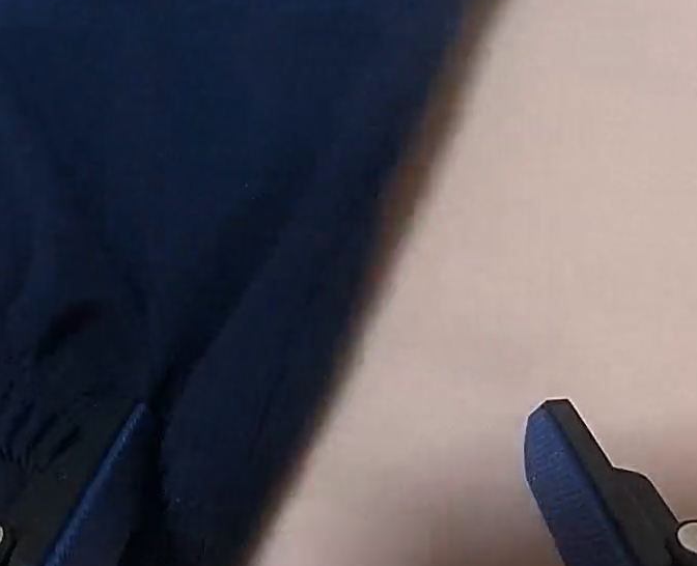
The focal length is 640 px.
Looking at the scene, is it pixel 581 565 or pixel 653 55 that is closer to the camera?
pixel 581 565

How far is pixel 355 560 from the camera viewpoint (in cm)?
14.0

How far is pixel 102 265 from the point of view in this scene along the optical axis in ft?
0.464

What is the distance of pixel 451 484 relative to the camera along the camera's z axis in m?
0.141

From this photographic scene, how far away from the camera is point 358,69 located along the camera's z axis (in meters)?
0.149

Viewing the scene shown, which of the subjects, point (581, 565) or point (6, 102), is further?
point (6, 102)

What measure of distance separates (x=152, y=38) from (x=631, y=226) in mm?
133

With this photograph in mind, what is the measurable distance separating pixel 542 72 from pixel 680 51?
43mm

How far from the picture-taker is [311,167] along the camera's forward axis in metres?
0.144

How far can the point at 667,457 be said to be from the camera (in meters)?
0.132

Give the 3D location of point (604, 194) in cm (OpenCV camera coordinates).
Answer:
(6.5, -2.2, 15.1)

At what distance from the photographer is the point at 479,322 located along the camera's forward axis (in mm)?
149

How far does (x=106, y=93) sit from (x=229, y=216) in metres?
0.050

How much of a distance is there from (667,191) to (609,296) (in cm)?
3.3

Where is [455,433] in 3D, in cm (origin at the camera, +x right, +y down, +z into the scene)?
(2.5, 3.5, 14.3)

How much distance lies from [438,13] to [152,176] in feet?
0.273

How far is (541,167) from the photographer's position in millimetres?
156

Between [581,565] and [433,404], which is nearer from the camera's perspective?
[581,565]

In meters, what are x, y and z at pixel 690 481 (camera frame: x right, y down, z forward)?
(0.080, 0.048, 0.130)

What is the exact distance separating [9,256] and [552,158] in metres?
0.138

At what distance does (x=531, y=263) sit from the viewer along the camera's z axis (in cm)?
15.0
